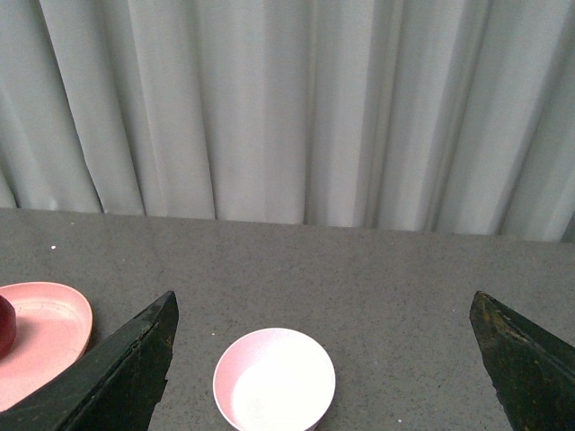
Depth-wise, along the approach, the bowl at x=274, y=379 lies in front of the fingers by 186 mm.
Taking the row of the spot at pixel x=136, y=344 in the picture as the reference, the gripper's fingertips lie above it.
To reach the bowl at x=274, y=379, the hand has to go left.
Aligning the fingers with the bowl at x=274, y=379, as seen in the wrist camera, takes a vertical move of 293 mm down.
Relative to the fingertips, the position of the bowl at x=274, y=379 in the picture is lower.
